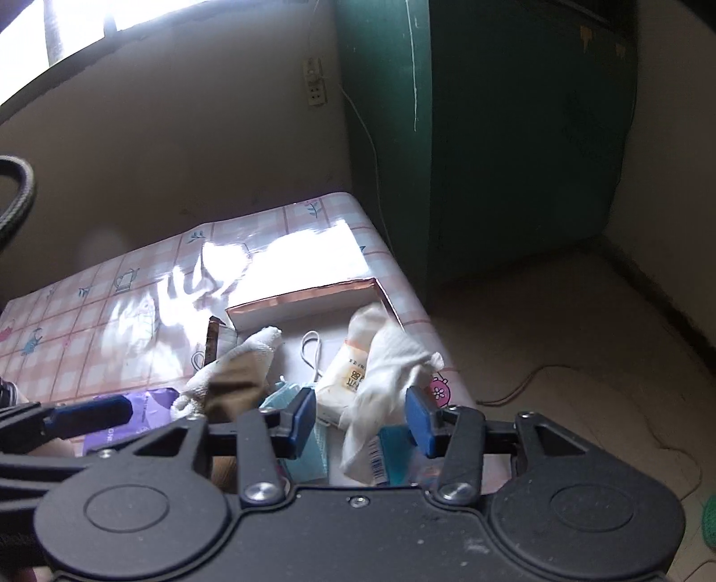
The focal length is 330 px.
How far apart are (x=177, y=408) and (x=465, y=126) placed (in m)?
0.670

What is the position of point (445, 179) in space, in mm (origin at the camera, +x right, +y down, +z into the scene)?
(180, -284, 647)

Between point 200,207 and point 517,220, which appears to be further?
point 200,207

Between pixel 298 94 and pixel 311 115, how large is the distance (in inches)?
3.51

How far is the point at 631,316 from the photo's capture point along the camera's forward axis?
84.2cm

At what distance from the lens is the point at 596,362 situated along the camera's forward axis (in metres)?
0.754

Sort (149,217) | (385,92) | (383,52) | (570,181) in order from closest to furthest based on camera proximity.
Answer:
(383,52)
(385,92)
(570,181)
(149,217)

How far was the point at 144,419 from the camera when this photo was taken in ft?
0.692

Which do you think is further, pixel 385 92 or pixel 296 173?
pixel 296 173

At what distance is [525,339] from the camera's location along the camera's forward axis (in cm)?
84.1

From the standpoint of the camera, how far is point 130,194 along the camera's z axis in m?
0.893

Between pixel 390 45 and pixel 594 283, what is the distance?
38.59 inches

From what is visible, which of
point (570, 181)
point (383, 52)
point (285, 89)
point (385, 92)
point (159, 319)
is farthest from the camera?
point (285, 89)

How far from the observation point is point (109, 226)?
922 mm

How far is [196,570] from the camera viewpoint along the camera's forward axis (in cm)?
3.4

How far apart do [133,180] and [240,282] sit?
0.855 meters

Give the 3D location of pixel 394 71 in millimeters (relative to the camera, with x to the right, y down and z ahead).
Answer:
(75, -530, 585)

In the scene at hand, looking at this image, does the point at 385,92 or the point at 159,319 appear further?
the point at 385,92

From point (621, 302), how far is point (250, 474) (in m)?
1.238

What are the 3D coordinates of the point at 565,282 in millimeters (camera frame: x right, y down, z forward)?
(693, -105, 970)

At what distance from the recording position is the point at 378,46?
0.597m

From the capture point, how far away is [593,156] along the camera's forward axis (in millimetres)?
710

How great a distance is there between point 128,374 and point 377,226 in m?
0.892
